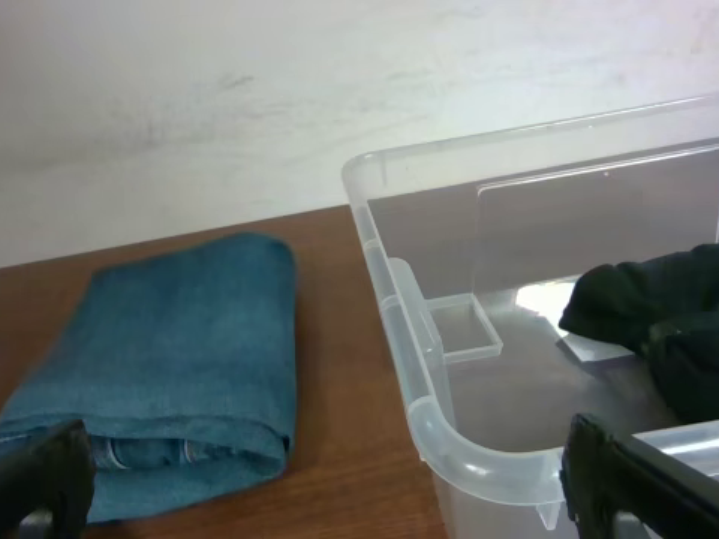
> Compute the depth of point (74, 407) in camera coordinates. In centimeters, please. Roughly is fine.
28cm
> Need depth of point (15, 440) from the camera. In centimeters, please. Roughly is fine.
28cm
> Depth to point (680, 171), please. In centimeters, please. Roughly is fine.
38cm
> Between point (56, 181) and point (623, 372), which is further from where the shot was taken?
Point (56, 181)
